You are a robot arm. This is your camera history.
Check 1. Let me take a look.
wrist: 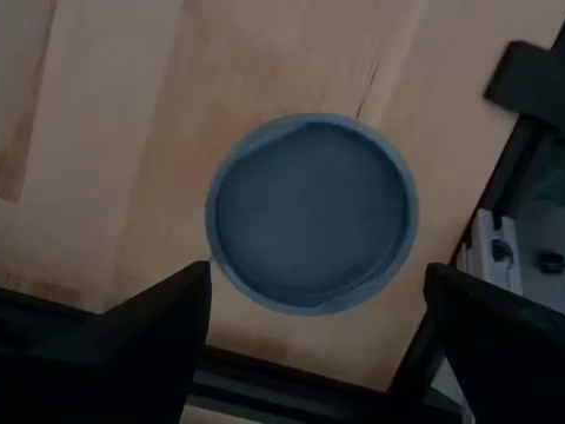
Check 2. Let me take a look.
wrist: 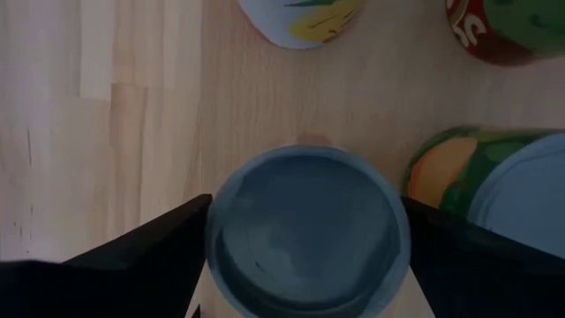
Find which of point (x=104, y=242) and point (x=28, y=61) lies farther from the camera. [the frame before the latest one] Point (x=104, y=242).
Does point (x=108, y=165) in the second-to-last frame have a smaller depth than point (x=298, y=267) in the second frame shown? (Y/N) N.
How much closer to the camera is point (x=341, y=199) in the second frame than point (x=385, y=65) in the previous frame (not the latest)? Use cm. 6.7 cm.
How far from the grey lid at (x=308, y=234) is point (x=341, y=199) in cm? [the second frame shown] 1.7 cm.
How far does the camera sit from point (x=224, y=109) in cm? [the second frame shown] 18.2 cm.
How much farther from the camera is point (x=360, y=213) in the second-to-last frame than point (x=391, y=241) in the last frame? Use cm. 2.8 cm.
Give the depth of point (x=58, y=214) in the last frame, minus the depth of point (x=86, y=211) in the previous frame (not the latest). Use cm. 2.7 cm.
